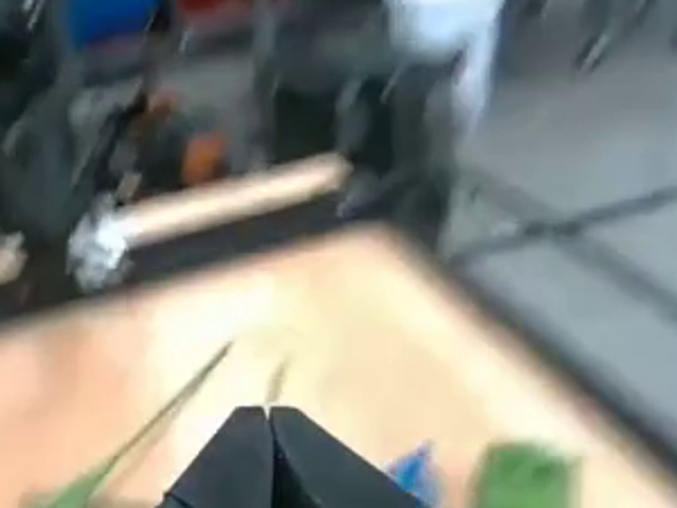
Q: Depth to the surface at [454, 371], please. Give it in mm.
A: Roughly 628 millimeters.
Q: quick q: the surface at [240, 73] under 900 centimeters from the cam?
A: Yes.
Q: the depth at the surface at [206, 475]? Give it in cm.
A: Roughly 7.7 centimeters.
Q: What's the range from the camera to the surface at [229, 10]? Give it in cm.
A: Roughly 397.0 centimeters.
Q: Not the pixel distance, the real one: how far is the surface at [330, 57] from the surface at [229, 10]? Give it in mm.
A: Roughly 1653 millimeters.
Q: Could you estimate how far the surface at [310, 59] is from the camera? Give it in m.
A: Roughly 2.552 meters.
